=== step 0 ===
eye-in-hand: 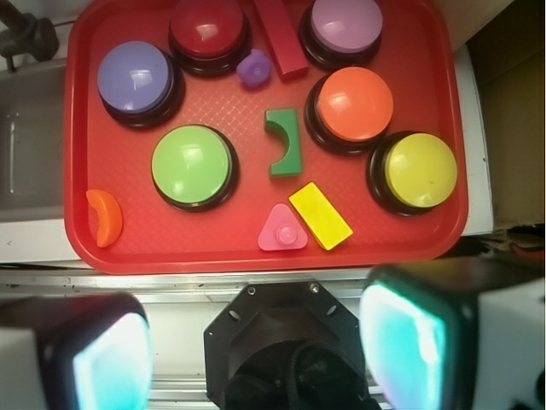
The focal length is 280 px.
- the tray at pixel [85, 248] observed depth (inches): 11.2
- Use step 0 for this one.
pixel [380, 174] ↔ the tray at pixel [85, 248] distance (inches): 12.1
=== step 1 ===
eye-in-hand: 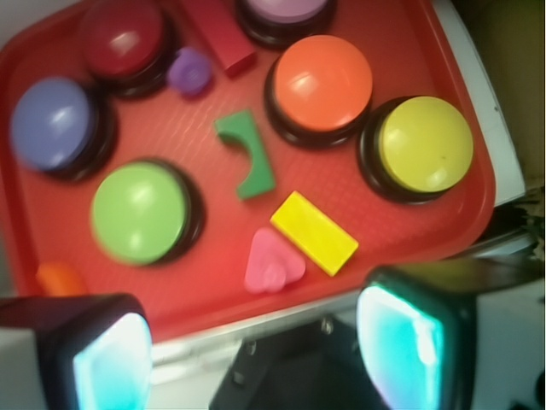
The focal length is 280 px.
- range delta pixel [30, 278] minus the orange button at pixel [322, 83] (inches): 1.6
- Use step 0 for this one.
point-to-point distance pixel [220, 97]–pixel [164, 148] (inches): 3.3
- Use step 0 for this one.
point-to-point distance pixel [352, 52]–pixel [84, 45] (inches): 11.5
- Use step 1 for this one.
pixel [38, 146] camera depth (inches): 8.6
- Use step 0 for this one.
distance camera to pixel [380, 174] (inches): 10.7
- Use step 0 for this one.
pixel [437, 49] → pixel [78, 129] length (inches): 15.8
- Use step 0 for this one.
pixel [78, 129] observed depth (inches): 11.6
